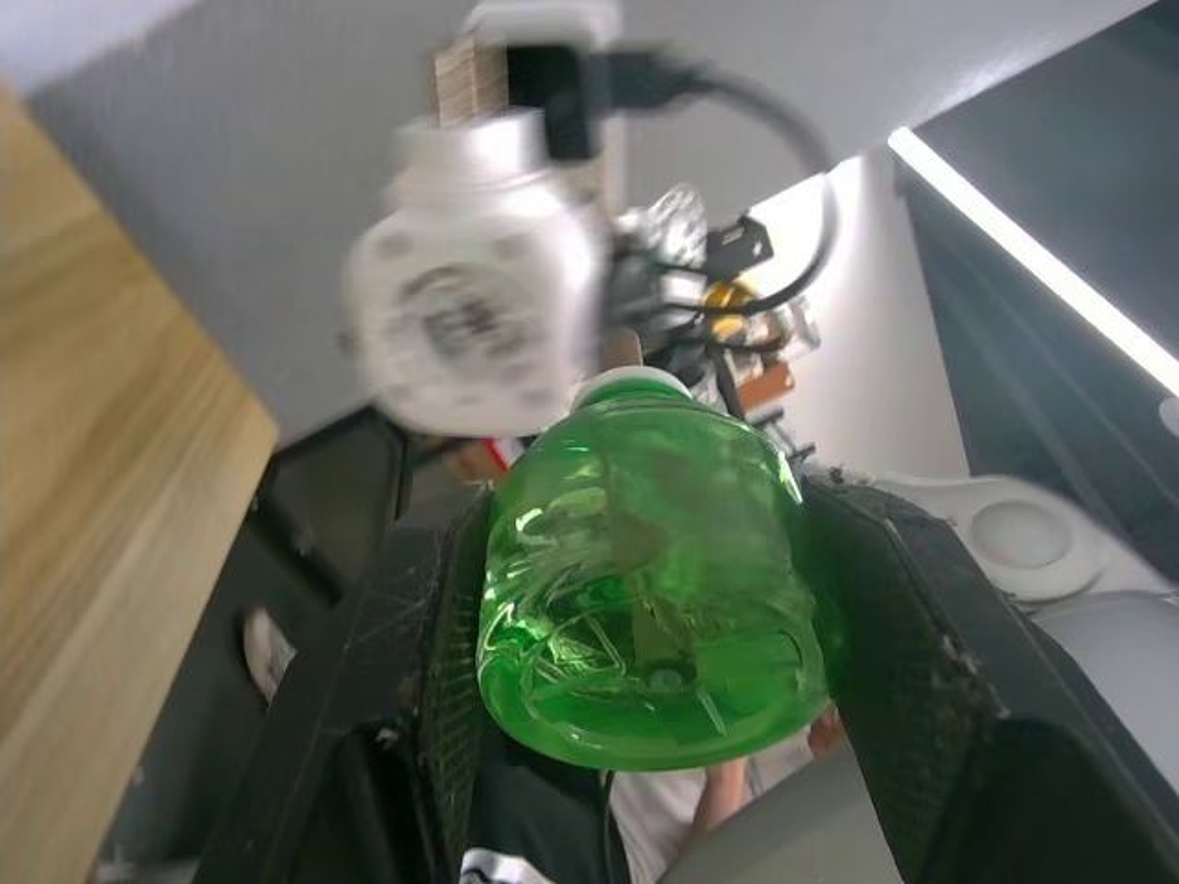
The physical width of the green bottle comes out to 0.04 m.
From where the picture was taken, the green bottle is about 0.09 m away.
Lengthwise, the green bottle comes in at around 0.06 m.
